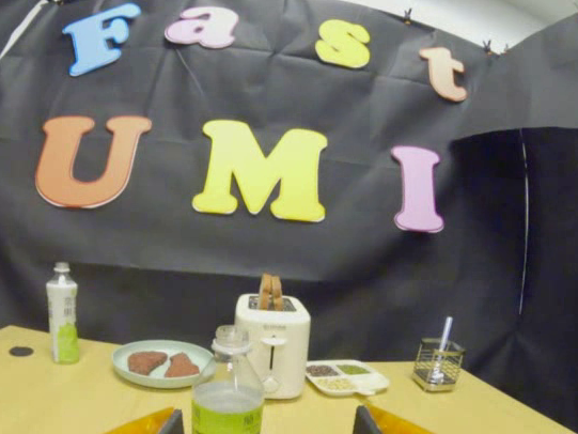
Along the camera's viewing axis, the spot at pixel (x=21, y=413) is 29.2 centimetres out.
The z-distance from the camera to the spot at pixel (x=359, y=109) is 98.5 centimetres.
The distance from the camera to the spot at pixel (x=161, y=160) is 84.0 centimetres.
